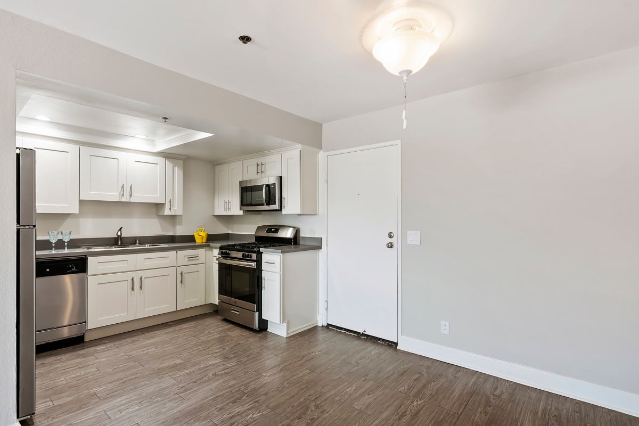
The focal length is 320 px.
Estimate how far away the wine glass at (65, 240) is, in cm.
341.0
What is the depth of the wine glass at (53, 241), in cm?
333.0
